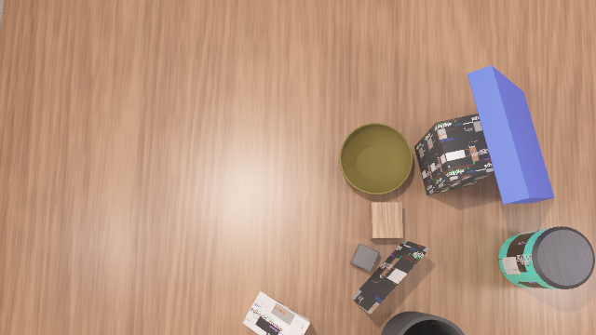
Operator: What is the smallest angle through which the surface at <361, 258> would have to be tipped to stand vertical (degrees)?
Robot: 90°
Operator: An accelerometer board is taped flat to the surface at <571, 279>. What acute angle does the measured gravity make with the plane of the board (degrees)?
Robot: 89°
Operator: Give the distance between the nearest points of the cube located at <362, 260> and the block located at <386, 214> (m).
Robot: 0.01m
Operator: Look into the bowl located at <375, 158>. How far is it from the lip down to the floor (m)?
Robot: 0.03m
